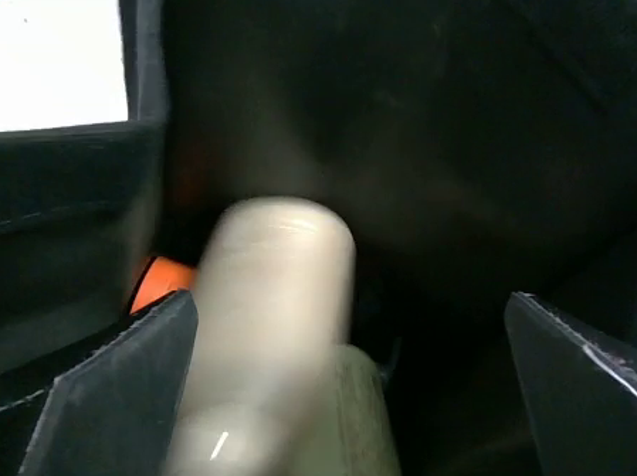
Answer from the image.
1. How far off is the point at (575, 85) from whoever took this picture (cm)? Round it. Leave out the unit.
17
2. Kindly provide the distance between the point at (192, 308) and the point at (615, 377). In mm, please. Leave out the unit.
104
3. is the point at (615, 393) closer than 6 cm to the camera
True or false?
false
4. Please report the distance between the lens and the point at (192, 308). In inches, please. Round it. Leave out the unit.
6
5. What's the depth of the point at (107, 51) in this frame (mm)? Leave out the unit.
539
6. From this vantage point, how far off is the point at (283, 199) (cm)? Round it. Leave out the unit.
28
